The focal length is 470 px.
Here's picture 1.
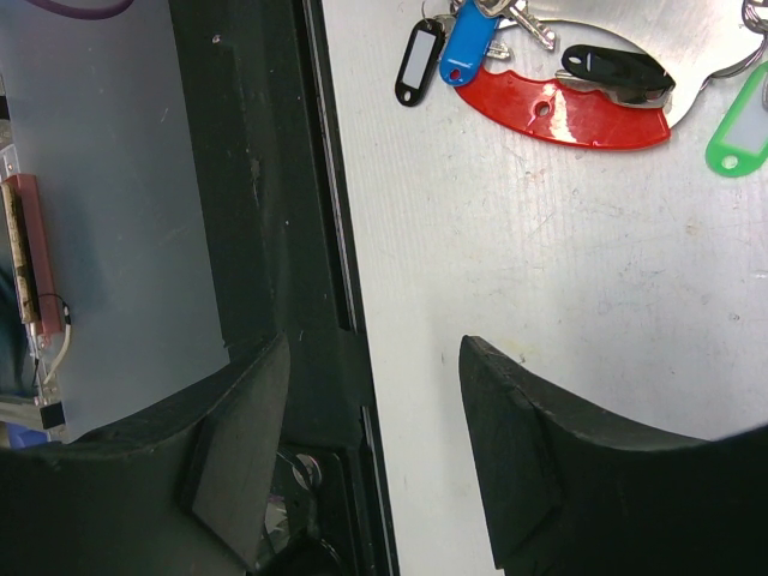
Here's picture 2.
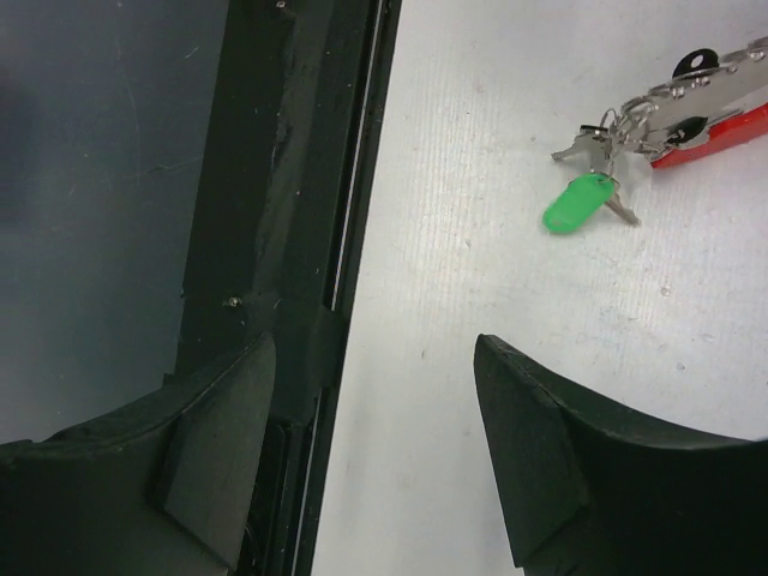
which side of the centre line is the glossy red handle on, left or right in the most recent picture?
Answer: right
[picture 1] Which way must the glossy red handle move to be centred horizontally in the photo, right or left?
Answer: left
